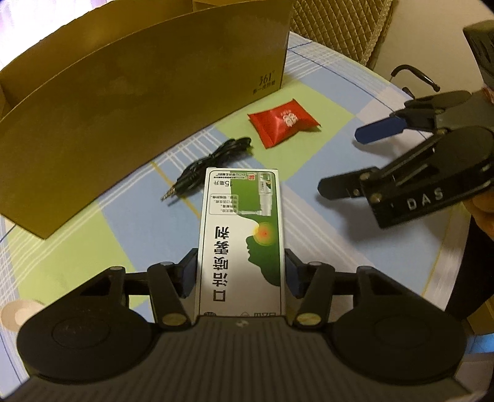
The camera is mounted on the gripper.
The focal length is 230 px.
What is the distance between the brown cardboard box at pixel (127, 80) and the red foil snack packet at pixel (275, 124), measured point to point?
(1) 89 mm
(2) 141 mm
(3) 57 mm
(4) 223 mm
2

To pick up the red foil snack packet at pixel (275, 124), how wide is it across?
(1) 33 mm
(2) 65 mm
1

Which sits closer to the camera, the brown cardboard box at pixel (127, 80) or the red foil snack packet at pixel (275, 124), in this frame?
(1) the brown cardboard box
(2) the red foil snack packet
1

